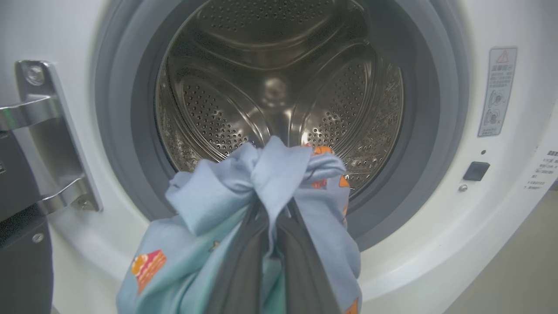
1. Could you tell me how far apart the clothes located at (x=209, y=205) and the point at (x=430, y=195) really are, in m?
0.249 m
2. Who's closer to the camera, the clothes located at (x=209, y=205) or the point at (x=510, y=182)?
The clothes located at (x=209, y=205)
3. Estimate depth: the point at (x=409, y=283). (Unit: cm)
27.8 cm
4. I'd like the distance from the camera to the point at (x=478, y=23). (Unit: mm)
157 mm
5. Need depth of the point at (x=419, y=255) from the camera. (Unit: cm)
27.5 cm
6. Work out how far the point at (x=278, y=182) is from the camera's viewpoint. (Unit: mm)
95 mm
